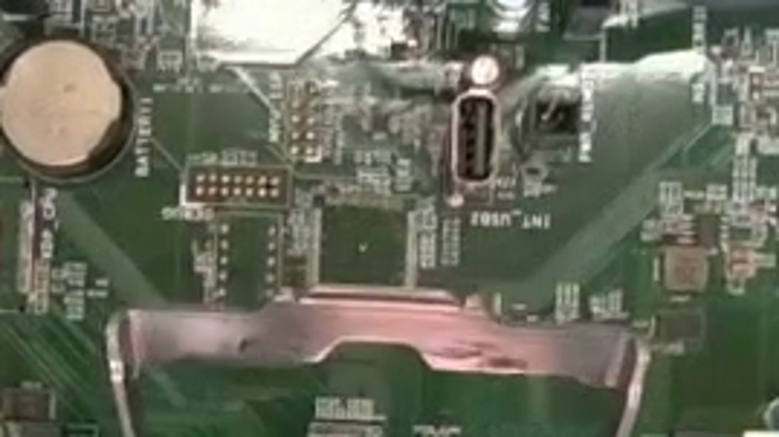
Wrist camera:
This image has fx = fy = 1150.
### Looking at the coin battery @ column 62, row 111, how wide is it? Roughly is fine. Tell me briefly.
2 cm or so.

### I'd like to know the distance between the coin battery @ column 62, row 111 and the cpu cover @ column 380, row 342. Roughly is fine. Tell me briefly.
Around 6 cm.

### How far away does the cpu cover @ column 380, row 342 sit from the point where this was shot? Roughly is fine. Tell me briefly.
Estimated at 18 cm.

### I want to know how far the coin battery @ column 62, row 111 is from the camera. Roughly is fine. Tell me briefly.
18 cm.

